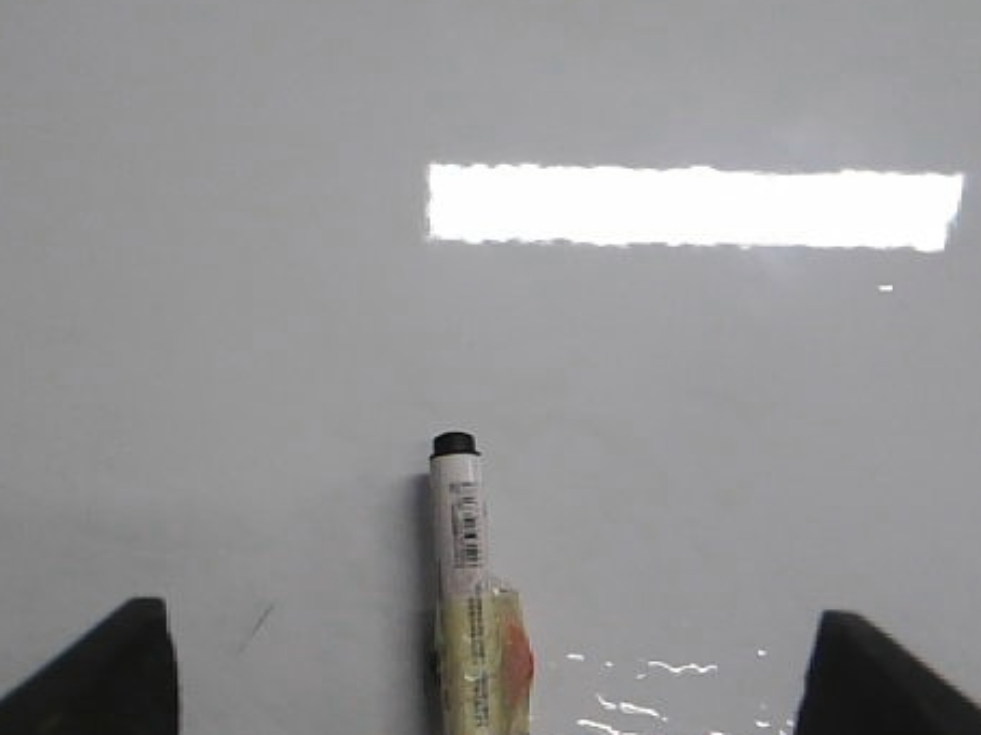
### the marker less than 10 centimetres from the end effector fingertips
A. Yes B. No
B

